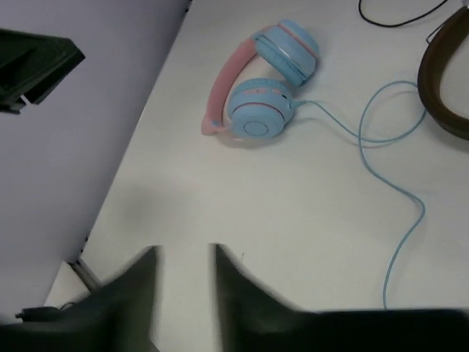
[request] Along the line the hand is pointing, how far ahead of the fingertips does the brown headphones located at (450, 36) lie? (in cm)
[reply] 24.3 centimetres
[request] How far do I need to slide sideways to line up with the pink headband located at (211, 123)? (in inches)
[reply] right 1.2 inches
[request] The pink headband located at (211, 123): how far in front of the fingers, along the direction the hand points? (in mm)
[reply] 376 millimetres
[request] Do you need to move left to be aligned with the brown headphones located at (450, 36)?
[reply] no
